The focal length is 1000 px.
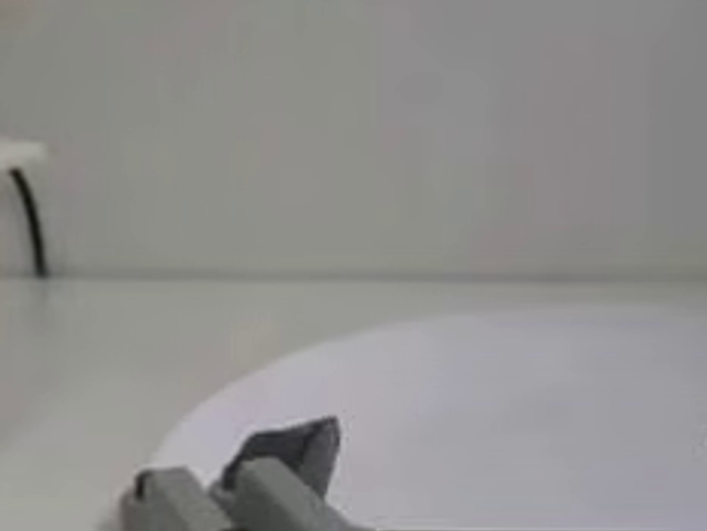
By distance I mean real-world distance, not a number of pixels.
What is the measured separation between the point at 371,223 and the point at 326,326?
105 mm

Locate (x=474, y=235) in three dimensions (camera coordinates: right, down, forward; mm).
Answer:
(82, -21, 659)

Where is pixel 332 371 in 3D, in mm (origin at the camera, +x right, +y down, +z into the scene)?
(-8, 45, 435)

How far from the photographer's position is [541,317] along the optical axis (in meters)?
0.479

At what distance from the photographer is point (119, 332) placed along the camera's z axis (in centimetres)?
59.2

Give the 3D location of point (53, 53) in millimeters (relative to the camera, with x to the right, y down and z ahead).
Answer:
(-193, -139, 668)

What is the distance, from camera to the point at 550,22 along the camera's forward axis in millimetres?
612

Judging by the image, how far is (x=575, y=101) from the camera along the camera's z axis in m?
0.623

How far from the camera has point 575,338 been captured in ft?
1.548

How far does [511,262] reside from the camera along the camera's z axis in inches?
26.02

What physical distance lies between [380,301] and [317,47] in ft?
0.551

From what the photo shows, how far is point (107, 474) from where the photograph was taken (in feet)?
1.371

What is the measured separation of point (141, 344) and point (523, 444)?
0.246 metres

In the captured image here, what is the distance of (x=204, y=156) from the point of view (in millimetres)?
672

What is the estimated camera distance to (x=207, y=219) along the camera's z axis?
0.685 m

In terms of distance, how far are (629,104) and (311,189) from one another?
0.216 metres

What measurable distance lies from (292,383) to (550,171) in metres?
0.288

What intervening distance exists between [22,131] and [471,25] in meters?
0.306
